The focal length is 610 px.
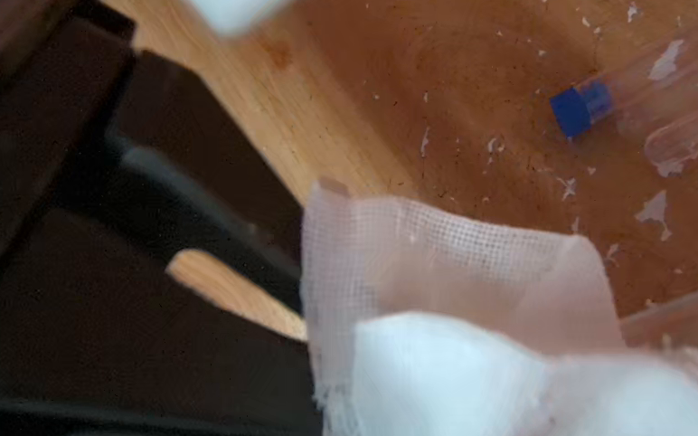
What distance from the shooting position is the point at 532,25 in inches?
9.67

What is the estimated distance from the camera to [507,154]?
238 millimetres

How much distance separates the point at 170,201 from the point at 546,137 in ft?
0.553

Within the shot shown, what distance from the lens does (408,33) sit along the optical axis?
0.272 m

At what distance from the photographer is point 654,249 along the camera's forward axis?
20.6cm

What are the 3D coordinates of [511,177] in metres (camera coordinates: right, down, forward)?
(0.065, -0.015, 0.235)

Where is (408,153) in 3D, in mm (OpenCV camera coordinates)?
(27, -26, 259)

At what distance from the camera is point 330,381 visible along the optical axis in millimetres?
106

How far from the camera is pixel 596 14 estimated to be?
0.234 m

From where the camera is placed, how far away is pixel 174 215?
0.109 metres

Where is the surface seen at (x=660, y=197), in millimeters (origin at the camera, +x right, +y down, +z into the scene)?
(114, -7, 208)

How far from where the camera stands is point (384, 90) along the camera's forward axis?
27.0 centimetres

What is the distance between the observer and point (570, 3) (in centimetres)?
24.0

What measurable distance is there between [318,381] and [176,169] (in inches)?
1.58
